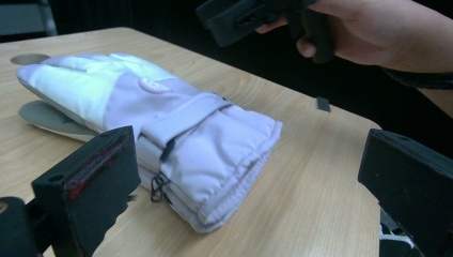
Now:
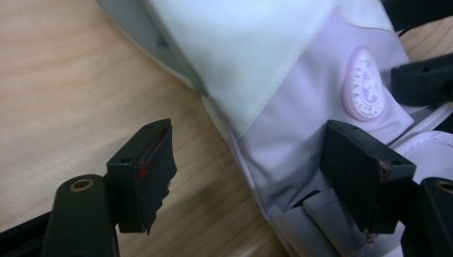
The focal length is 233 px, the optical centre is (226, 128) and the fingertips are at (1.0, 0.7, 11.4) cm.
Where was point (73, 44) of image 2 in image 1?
[6, 144]
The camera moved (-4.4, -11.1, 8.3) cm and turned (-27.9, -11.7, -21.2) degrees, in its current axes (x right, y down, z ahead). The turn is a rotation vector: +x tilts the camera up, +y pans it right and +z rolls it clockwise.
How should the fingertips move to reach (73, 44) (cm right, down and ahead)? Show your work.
Match in image 1: (6, 144)
Lens distortion: small
With the camera's turn undone = (6, 144) rotated by (27.9, 11.7, 21.2) degrees = (84, -43)
Disparity in y = -43 - 44 = -87 px
Pixels from centre = -43 - 128 = -171 px
Depth = (focal length * move down - pixels from centre * move ahead) / disparity = (233 * (-11.1) - (-171) * 8.3) / (-87) = (-2586.3 - (-1419.3)) / (-87) = -1167 / (-87) = 13.4 cm
Right of the camera = (x - centre x) * depth / focal length = (73 - 226) * 13.4 / 233 = -8.8 cm
Down from the camera = (y - centre y) * depth / focal length = (44 - 128) * 13.4 / 233 = -4.8 cm
From the fingertips = (right, down, depth) - fingertips = (-8.8, -4.8, 13.4) - (1.0, 0.7, 11.4) = (-9.8, -5.5, 2.0) cm
Between the fingers? no
